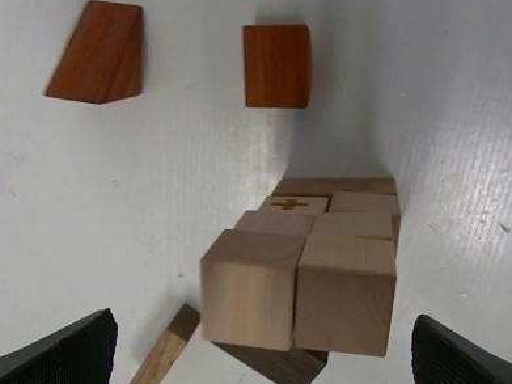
(1) Is it the dark brown block at (280,367) or the tower that's closer to the gripper fingers? Answer in a sentence.
Solution: The tower is closer.
(2) Is the reddish-brown block at (276,66) positioned less than 30 centimetres from the arm's fingertips? Return a boolean.
Solution: True
(3) Relative to where the hand is now, is the reddish-brown wedge left or right? Tell me briefly.
Solution: Looks like left.
(4) How far does the camera sit from the reddish-brown wedge? Answer in a sentence.
Solution: I'd estimate 23.9 centimetres.
